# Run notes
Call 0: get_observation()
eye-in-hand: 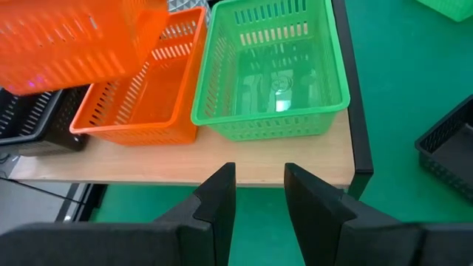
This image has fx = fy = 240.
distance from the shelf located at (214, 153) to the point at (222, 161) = 1.2 cm
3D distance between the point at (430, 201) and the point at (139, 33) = 35.4 cm
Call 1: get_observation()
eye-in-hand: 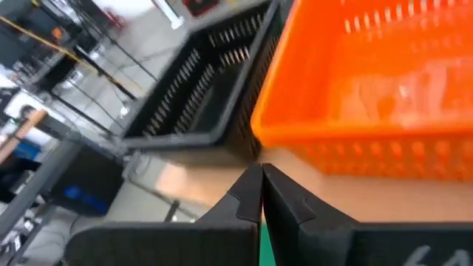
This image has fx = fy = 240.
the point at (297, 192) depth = 7.5 cm
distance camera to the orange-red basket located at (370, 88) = 17.0 cm
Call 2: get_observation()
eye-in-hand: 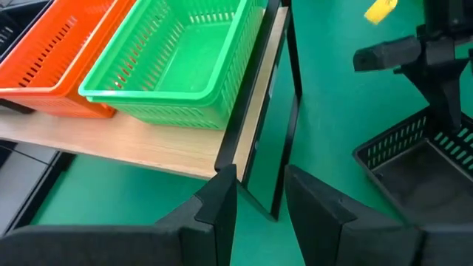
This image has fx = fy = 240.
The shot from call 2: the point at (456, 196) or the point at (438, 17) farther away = The point at (456, 196)
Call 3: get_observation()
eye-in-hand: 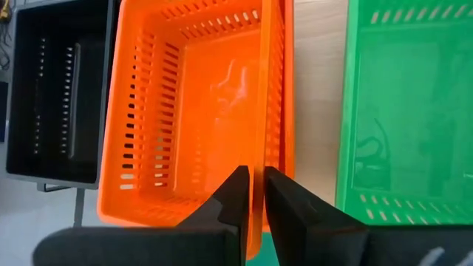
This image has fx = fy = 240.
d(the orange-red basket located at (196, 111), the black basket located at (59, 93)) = 17.8 cm
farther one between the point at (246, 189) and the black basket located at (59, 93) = The black basket located at (59, 93)
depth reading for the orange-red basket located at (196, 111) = 19.2 cm
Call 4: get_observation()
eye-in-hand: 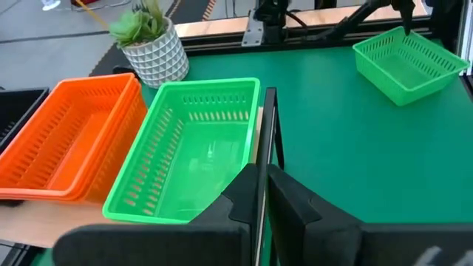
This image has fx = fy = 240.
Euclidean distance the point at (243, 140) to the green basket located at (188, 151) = 6.9 cm
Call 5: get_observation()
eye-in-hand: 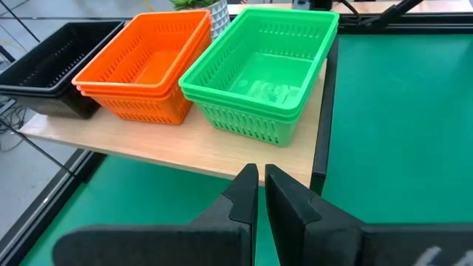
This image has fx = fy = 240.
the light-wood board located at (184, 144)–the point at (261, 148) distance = 8.7 cm
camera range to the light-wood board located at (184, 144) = 27.0 cm
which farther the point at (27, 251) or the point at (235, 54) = The point at (27, 251)
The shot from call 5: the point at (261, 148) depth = 25.1 cm
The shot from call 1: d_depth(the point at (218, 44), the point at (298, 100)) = 12.0 cm
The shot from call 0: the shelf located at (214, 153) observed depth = 23.1 cm
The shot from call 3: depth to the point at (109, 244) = 3.5 cm
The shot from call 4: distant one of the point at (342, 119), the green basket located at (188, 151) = The point at (342, 119)
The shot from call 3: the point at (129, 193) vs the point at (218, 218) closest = The point at (218, 218)
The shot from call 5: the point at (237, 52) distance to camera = 29.8 cm
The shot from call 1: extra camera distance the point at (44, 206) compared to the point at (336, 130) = 202.7 cm
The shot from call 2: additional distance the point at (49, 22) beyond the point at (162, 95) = 11.9 cm
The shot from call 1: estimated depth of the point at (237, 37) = 25.4 cm
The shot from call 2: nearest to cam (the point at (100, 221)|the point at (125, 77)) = The point at (125, 77)
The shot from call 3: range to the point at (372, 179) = 17.9 cm
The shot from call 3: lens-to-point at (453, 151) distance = 17.0 cm
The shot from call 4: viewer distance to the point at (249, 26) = 67.1 cm
